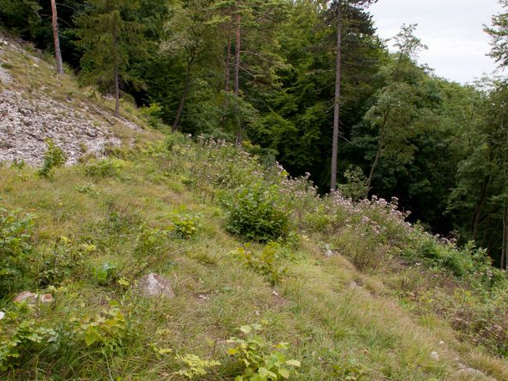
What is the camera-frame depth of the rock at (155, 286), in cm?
354.3
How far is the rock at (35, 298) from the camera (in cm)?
289.1
